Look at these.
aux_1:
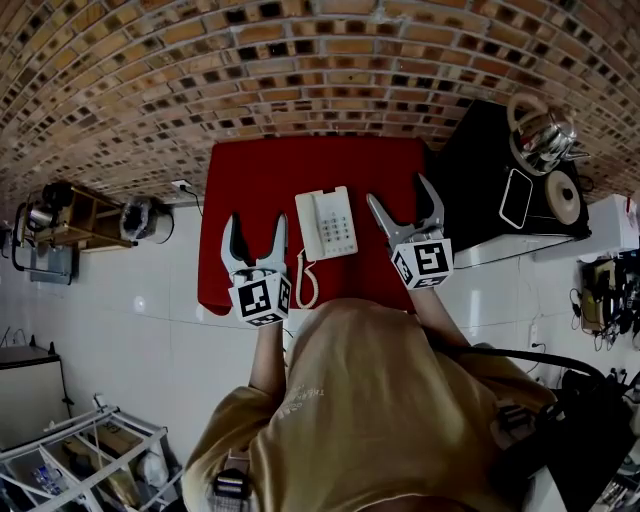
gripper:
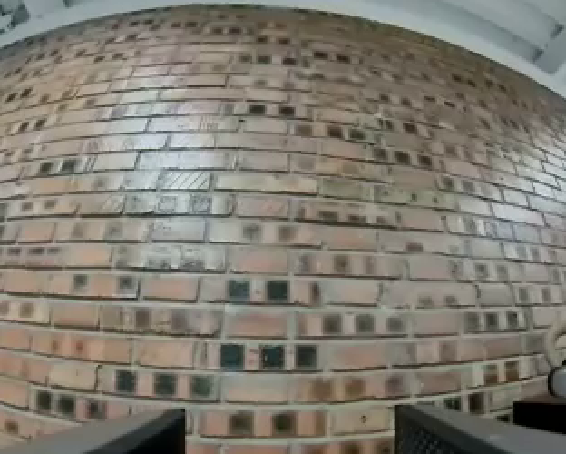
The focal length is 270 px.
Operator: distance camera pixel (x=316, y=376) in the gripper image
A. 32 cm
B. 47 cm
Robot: B. 47 cm
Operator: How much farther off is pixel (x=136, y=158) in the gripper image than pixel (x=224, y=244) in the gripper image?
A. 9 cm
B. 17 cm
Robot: A. 9 cm
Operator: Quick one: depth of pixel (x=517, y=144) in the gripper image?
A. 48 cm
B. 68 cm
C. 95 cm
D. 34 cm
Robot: C. 95 cm
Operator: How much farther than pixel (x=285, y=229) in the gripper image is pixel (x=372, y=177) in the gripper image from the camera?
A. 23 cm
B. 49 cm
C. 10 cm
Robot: C. 10 cm
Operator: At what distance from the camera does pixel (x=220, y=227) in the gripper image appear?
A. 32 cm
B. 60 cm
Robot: B. 60 cm
